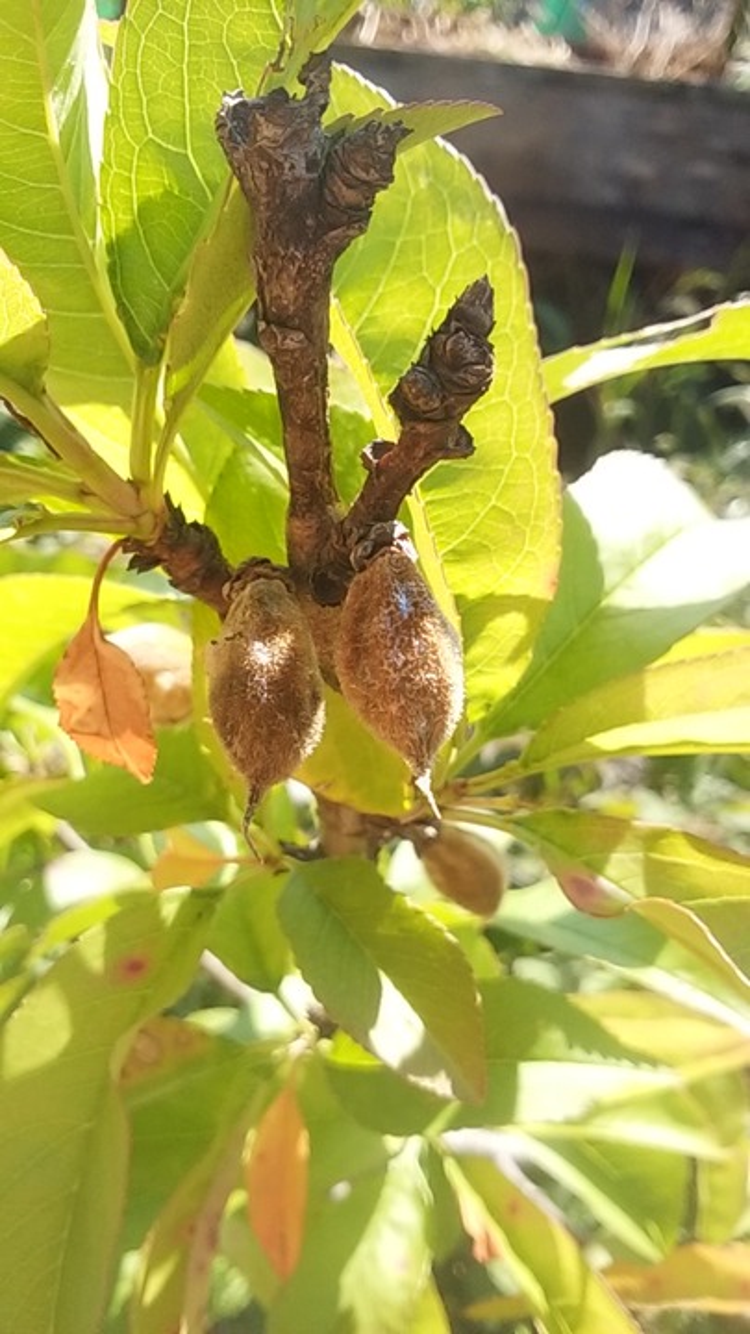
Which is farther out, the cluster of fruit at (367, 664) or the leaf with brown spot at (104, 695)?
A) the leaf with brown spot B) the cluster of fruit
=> A
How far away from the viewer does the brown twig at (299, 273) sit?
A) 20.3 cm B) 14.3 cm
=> B
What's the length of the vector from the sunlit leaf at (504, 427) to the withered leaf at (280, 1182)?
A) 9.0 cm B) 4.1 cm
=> A
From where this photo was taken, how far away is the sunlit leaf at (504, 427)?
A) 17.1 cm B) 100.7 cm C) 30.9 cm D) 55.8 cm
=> A
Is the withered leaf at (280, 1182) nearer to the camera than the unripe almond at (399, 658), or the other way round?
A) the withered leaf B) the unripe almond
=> B
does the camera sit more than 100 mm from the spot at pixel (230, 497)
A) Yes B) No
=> A
